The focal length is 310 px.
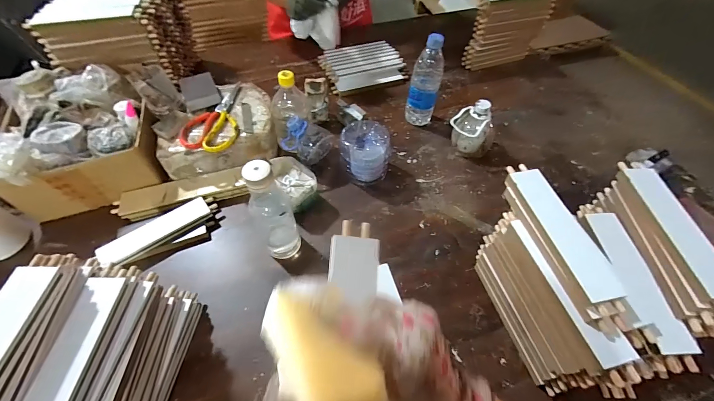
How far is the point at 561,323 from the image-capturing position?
1.267 ft

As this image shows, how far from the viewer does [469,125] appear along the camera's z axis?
0.693m

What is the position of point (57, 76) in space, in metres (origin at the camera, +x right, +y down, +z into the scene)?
(-0.647, -0.268, 0.680)

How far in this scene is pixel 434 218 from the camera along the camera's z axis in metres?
0.624

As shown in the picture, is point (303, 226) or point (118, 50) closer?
point (303, 226)

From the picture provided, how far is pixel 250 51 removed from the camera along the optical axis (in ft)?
3.027

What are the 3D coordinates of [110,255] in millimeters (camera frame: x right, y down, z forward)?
(-424, 94, 543)

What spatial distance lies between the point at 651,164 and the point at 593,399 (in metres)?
0.525

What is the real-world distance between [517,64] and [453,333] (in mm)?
857

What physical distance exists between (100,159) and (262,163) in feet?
1.163

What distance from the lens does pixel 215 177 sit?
0.643 metres

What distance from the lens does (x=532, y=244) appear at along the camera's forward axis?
42.1cm

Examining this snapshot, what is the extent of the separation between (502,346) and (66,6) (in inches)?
42.69

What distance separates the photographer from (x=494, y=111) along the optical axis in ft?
2.642

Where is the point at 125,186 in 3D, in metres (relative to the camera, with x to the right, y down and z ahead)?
(-0.460, -0.027, 0.625)

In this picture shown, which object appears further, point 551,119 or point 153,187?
point 551,119

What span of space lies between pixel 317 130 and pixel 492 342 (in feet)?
1.612

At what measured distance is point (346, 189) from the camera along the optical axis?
2.188ft

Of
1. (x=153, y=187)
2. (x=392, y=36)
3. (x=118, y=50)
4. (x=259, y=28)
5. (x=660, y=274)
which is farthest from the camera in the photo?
(x=259, y=28)

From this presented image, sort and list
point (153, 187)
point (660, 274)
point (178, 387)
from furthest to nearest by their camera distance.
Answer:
point (153, 187) > point (178, 387) > point (660, 274)

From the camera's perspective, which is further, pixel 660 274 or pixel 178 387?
pixel 178 387

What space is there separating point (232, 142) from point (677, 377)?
0.834m

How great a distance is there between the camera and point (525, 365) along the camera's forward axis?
46.9 cm
